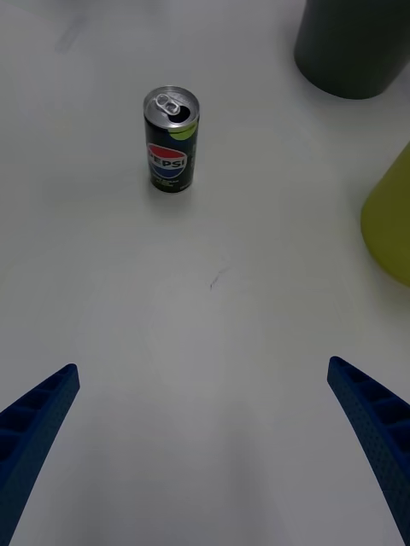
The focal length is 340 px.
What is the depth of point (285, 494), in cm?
28.9
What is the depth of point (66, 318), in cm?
31.4
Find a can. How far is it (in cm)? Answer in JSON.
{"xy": [171, 120], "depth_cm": 29.8}
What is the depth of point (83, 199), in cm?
36.4
